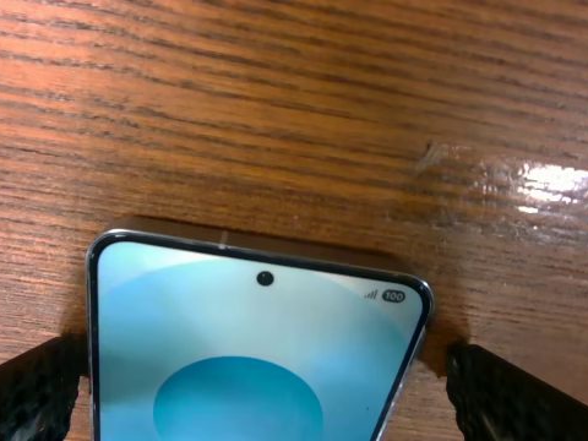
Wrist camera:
Could you work out the full three-part move from my fingertips to the phone in cm?
Left 0.3 cm; up 1.1 cm; back 0.3 cm.
